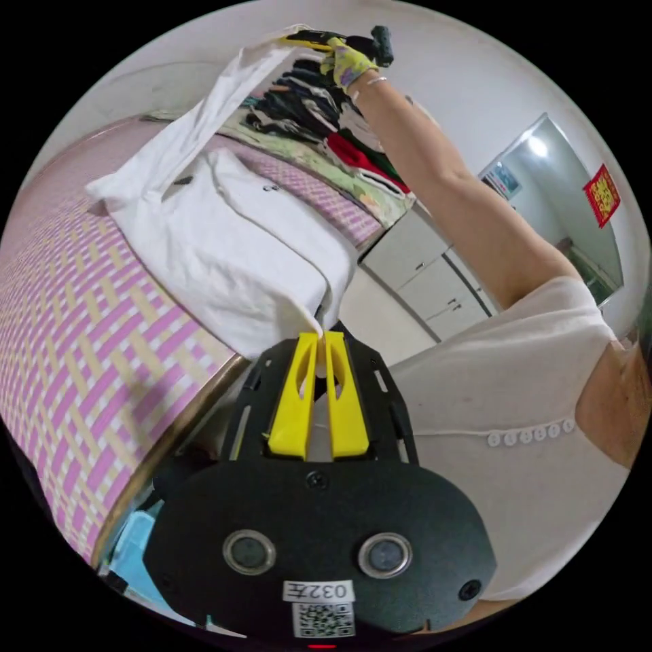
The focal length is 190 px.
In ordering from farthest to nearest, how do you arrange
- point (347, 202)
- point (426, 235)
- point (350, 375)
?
1. point (426, 235)
2. point (347, 202)
3. point (350, 375)

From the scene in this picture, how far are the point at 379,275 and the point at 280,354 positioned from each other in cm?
153.1

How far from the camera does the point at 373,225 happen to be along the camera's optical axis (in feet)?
1.548

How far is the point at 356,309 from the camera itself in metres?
1.347

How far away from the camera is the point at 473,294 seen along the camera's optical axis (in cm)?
114.4

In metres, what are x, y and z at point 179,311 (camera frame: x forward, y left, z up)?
(0.163, 0.153, 0.022)

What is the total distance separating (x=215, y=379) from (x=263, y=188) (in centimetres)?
34.7

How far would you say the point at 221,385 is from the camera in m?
0.168

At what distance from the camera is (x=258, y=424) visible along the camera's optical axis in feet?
0.217

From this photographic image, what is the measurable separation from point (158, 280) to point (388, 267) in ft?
4.838

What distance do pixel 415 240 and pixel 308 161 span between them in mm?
970

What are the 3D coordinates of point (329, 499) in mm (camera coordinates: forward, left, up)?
(41, -1, -46)

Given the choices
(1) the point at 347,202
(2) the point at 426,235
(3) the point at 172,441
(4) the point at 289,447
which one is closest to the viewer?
(4) the point at 289,447

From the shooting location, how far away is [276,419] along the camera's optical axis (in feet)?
0.226

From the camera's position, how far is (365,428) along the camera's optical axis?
2.64 inches

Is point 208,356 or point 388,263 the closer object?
point 208,356

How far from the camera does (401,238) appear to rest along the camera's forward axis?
120.4 centimetres

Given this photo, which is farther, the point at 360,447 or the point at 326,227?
the point at 326,227

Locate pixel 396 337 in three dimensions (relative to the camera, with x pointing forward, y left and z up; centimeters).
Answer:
(141.7, -52.8, -3.4)

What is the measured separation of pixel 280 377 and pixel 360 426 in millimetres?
42

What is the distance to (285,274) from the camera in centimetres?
24.2

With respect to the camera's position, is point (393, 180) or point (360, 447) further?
point (393, 180)

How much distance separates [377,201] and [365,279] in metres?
1.008
